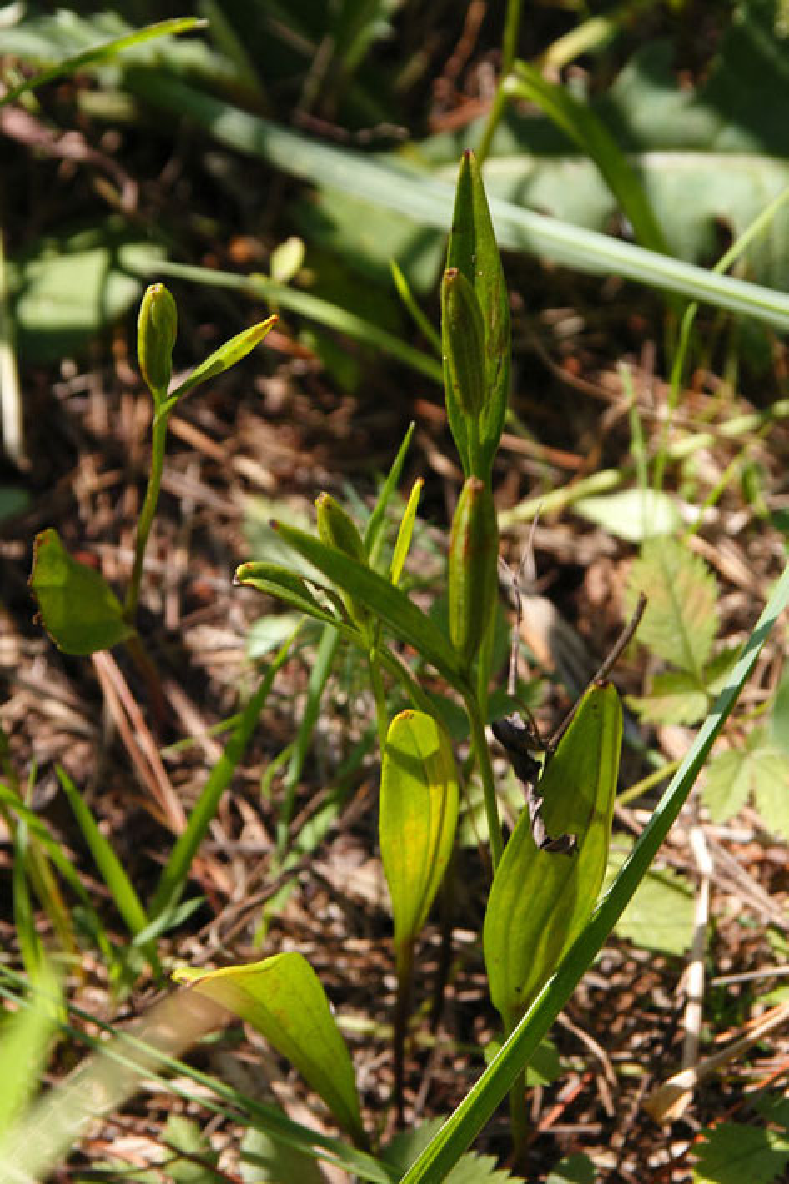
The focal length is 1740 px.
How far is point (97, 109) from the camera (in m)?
0.33
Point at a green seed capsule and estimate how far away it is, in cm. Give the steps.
Position in the image: (472, 567)
Opposite edges: (467, 666), (477, 477)
Apparent size = sqrt((477 - 467)^2 + (666 - 477)^2) = 189 px
True size ≈ 1.9 cm
Distance from the camera = focal length * true size / apparent size = 1740 * 1.9 / 189 = 17.5 cm
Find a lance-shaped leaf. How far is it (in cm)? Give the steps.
Position in the image: (552, 877)
Opposite edges: (506, 1028), (613, 687)
Apparent size = sqrt((613 - 506)^2 + (1028 - 687)^2) = 357 px
True size ≈ 3.9 cm
Distance from the camera = focal length * true size / apparent size = 1740 * 3.9 / 357 = 19.0 cm
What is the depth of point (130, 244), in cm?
32.3
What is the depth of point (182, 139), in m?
0.34
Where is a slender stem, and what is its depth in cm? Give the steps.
Position in the image: (147, 514)
Opposite edges: (129, 622), (164, 416)
Apparent size = sqrt((164 - 129)^2 + (622 - 416)^2) = 209 px
True size ≈ 2.7 cm
Distance from the camera = focal length * true size / apparent size = 1740 * 2.7 / 209 = 22.5 cm
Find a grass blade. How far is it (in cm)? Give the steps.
Position in the image: (212, 792)
Opposite edges: (152, 916), (296, 632)
Apparent size = sqrt((296 - 152)^2 + (916 - 632)^2) = 318 px
True size ≈ 4.3 cm
Distance from the camera = focal length * true size / apparent size = 1740 * 4.3 / 318 = 23.5 cm
